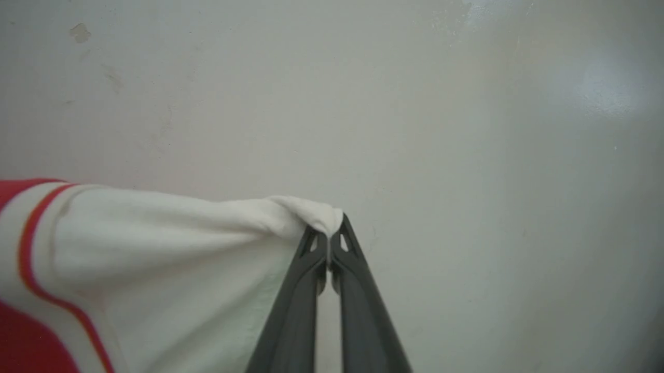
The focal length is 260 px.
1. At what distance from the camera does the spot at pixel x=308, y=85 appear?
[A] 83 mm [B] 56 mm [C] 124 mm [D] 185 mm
[D]
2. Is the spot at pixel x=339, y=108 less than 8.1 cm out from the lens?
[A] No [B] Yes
[A]
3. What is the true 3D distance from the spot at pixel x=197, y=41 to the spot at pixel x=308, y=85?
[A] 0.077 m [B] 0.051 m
[A]
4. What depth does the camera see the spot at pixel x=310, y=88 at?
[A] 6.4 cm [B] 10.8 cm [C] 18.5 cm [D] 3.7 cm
[C]
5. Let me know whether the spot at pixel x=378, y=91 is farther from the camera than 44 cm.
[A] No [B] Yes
[A]
